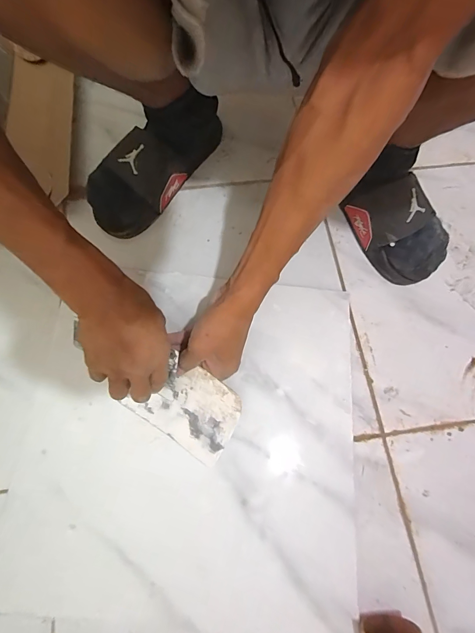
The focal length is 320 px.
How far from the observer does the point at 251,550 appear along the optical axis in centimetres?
36.3

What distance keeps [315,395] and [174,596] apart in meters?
0.267

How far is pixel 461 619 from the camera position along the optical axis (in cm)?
36.8

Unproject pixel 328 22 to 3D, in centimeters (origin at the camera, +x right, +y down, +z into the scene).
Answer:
(8.9, -29.0, 31.1)

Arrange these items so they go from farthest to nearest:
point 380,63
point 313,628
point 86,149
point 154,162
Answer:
point 86,149 > point 154,162 > point 313,628 > point 380,63

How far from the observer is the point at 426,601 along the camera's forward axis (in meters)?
0.371

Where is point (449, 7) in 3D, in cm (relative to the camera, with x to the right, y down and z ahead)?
(12.7, -18.7, 19.3)

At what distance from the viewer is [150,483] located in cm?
37.5

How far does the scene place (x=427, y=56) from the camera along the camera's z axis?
22.2 cm

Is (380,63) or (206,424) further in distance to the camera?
(206,424)

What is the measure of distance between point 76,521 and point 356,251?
509 mm

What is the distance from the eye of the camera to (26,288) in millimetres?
441

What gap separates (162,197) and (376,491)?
48.4 cm

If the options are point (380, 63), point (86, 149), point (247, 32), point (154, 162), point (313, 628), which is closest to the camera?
point (380, 63)

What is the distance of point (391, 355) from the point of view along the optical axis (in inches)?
17.67

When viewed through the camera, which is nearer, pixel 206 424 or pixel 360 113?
pixel 360 113

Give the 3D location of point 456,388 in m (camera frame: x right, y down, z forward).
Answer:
(0.289, 0.095, 0.440)

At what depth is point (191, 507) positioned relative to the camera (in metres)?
0.368

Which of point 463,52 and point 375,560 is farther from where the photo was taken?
point 375,560

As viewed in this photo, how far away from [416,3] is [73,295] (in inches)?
12.67

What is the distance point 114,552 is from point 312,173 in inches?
17.07

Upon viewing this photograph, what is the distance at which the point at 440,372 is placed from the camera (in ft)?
1.465

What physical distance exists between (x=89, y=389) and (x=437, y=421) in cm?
44.9
